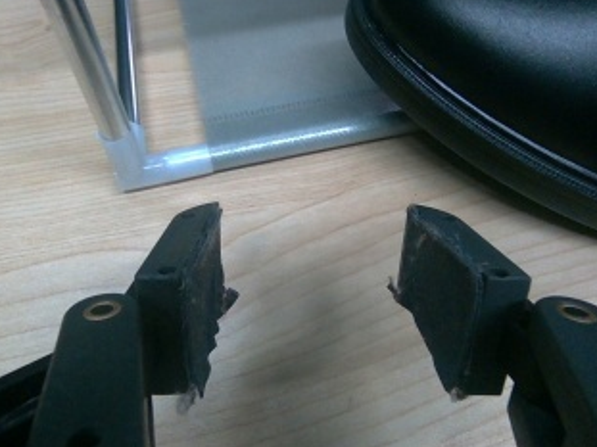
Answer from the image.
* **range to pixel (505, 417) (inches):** 4.7
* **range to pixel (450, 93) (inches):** 5.6
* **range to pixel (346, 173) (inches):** 6.5
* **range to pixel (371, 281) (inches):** 5.5
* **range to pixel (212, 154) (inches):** 6.4
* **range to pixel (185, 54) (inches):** 7.8
